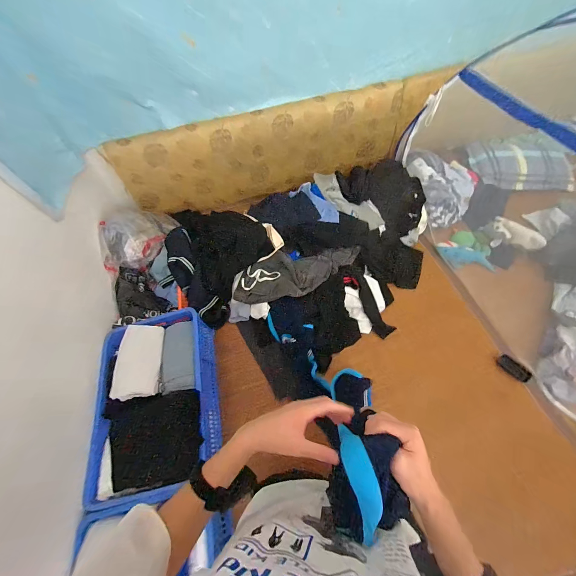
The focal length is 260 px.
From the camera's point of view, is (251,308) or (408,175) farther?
(408,175)

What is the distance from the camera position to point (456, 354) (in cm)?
117.5

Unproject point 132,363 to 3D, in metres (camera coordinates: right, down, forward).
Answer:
(-0.602, 0.293, 1.022)

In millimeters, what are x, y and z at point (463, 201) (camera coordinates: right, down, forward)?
(970, -479, 1453)

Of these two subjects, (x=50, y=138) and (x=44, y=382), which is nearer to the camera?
(x=44, y=382)

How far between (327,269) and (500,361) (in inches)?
31.98

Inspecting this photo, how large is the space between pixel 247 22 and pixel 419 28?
79.1 cm

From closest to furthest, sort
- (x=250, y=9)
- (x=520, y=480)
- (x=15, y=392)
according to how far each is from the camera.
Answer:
(x=15, y=392)
(x=520, y=480)
(x=250, y=9)

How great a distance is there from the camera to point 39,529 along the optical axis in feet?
2.96

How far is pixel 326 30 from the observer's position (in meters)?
1.19

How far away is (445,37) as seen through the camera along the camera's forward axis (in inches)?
49.61

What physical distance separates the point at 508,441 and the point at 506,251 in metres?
0.88

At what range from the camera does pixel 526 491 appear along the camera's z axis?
95.2 cm

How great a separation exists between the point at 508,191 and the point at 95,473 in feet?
7.57

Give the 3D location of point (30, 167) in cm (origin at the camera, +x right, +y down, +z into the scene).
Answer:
(-95.1, -44.7, 97.4)

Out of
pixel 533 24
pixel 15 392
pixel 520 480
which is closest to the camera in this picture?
pixel 15 392

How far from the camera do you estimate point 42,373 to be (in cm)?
90.4

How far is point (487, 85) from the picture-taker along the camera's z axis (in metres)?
1.04

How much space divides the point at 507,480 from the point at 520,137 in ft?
6.45

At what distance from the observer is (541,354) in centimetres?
107.9

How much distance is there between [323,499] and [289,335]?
0.70 metres

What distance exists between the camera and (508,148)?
1553 mm

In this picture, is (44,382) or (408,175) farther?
(408,175)
